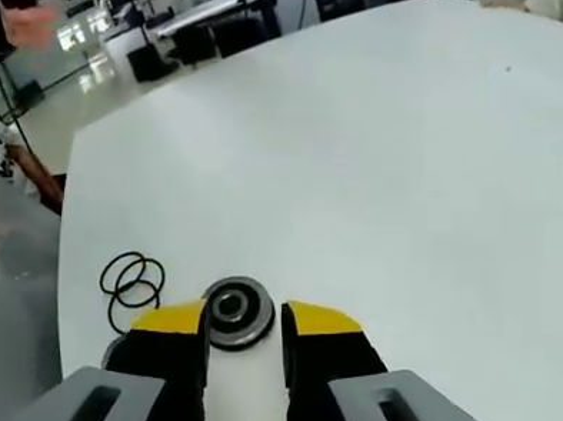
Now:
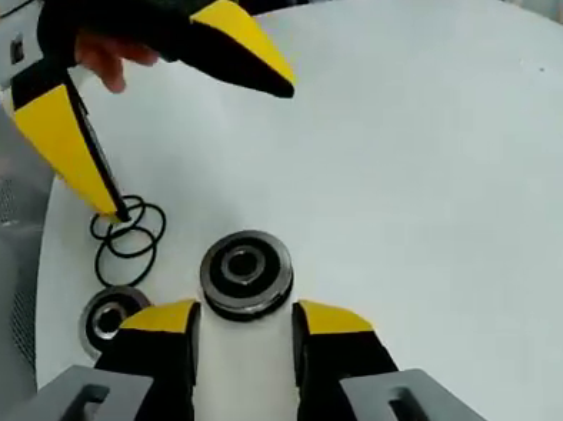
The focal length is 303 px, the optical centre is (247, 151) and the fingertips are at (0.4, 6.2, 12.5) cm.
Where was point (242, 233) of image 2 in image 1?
[228, 279]
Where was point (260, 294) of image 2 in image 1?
[247, 327]
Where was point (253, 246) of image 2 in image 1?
[238, 289]
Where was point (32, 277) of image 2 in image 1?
[51, 329]
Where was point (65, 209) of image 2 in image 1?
[75, 262]
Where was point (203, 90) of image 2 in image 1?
[184, 139]
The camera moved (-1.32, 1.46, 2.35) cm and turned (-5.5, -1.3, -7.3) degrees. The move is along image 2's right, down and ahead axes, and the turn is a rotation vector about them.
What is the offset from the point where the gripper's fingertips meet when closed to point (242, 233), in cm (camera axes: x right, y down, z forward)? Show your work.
In image 1: (228, 279)
Lens distortion: too large to triangulate
Estimated depth ≈ 14.2 cm
Right of the camera ≈ -0.3 cm
Down from the camera ≈ 4.0 cm
From the fingertips = (right, down, depth) − fingertips = (-0.3, 4.0, 14.2) − (0.4, 6.2, 12.5) = (-0.7, -2.2, 1.7) cm
Between the fingers? no
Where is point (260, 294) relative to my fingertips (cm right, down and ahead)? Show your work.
In image 1: (247, 327)
Lens distortion: too large to triangulate
Estimated depth ≈ 11.9 cm
Right of the camera ≈ 0.5 cm
Down from the camera ≈ 6.1 cm
From the fingertips = (right, down, depth) − fingertips = (0.5, 6.1, 11.9) − (0.4, 6.2, 12.5) = (0.1, -0.1, -0.6) cm
Between the fingers? yes
